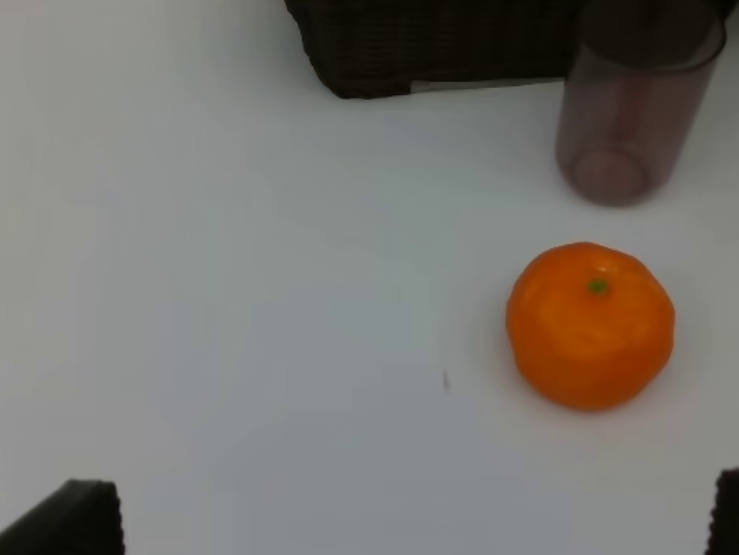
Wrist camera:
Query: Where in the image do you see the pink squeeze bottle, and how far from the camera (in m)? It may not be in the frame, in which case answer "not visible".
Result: not visible
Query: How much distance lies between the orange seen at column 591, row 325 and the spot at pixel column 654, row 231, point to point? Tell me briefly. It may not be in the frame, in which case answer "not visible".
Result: About 0.120 meters, straight-line.
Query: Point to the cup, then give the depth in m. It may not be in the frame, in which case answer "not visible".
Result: column 635, row 91, 0.427 meters
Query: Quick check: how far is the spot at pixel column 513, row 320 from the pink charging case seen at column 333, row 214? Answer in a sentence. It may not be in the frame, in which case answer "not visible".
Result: not visible
